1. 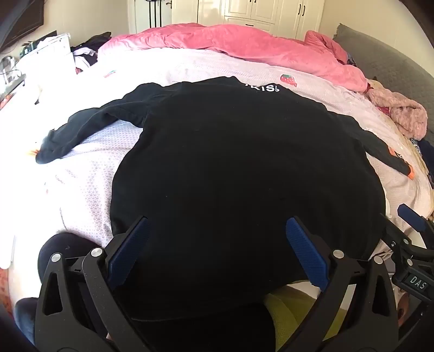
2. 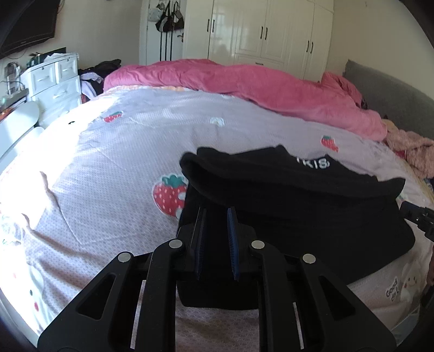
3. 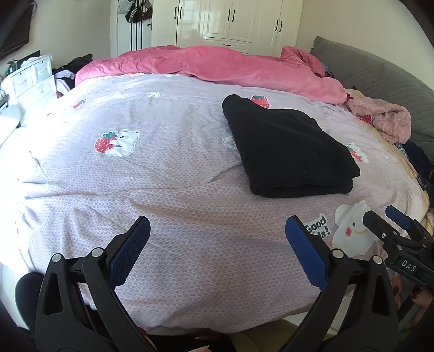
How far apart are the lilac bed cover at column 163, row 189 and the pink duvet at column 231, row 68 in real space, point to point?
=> 53.1 centimeters
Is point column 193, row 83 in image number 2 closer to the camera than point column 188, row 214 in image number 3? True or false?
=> False
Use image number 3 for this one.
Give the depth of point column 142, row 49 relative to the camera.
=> 111.2 centimeters
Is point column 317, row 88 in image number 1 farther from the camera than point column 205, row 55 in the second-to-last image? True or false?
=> False
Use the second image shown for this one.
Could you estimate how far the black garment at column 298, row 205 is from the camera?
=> 19.2 centimeters
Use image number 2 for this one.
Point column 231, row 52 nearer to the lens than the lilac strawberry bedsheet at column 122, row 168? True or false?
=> False
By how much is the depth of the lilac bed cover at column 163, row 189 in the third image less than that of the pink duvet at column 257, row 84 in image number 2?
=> 32.0 centimeters
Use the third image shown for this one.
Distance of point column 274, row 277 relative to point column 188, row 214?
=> 11.9 centimeters
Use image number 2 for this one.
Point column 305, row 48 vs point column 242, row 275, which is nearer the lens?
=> Point column 242, row 275
